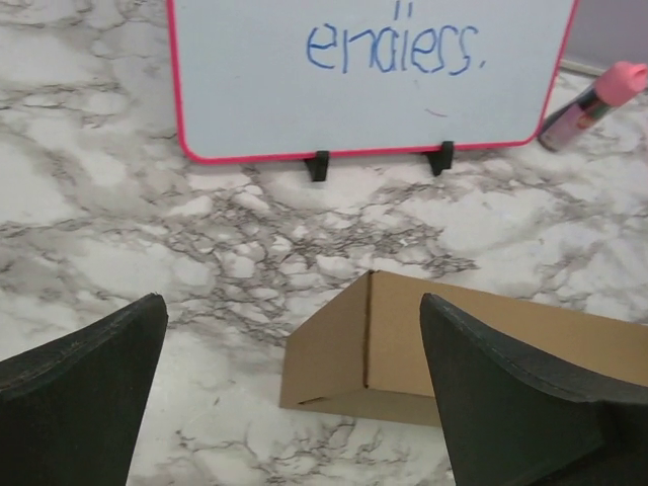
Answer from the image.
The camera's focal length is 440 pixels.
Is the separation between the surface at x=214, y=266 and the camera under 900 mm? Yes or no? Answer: yes
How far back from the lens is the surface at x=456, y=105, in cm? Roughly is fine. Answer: 47 cm
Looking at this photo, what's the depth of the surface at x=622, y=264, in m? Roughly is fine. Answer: 0.55 m
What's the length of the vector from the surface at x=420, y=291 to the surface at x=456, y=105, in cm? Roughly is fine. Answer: 31 cm
